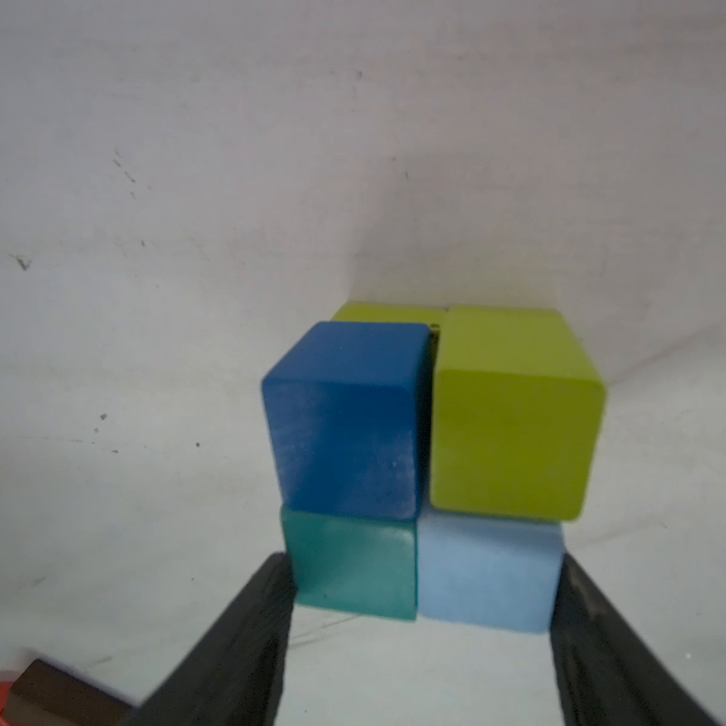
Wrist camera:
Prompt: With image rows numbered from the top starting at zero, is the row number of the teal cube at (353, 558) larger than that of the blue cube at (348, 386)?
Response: yes

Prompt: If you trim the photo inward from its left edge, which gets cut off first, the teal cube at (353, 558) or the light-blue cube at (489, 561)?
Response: the teal cube

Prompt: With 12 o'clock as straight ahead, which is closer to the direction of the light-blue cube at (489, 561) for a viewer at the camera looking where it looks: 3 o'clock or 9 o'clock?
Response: 3 o'clock

